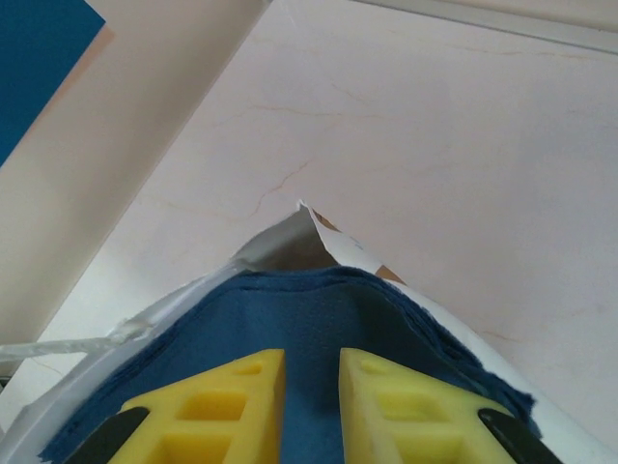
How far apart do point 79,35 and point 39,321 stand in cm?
39.6

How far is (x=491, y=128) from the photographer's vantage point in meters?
0.372

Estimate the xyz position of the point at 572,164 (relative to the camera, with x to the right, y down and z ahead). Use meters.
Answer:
(0.236, -0.060, 0.335)

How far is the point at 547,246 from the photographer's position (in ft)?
1.056

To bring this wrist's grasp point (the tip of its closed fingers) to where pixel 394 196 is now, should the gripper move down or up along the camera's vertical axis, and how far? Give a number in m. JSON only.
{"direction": "up", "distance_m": 0.070}

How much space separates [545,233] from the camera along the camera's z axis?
12.81 inches

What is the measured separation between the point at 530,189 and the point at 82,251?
575 mm

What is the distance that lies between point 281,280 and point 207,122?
0.456m

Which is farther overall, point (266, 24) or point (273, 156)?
point (266, 24)

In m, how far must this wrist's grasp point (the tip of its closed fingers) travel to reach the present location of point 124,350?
0.068

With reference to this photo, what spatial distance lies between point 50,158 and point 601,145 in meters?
0.591

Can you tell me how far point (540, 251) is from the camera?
32.3 centimetres

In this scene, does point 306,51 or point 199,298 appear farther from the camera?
point 306,51

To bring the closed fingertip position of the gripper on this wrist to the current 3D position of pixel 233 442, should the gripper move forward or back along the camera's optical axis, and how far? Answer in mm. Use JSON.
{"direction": "back", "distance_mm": 38}

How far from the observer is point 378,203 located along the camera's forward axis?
0.389 meters

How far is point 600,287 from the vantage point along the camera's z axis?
0.299 metres

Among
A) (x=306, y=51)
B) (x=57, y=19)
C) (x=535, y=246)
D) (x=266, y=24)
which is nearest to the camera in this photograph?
(x=535, y=246)

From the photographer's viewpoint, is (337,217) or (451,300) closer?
(451,300)

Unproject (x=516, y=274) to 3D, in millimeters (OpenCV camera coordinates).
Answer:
(180, 36, 324)

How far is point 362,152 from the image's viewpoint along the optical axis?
415 millimetres

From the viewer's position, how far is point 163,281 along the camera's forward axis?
0.456 meters

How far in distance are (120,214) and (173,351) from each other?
47.5 centimetres

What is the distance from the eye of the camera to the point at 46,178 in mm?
471

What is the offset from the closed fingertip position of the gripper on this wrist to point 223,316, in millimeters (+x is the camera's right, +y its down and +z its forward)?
(-29, -6, 31)

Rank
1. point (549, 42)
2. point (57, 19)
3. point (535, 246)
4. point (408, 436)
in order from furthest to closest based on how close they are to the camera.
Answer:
point (57, 19) > point (549, 42) > point (535, 246) > point (408, 436)

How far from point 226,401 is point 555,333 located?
1.039ft

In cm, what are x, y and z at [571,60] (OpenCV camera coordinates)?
(25.6, -16.6, 36.4)
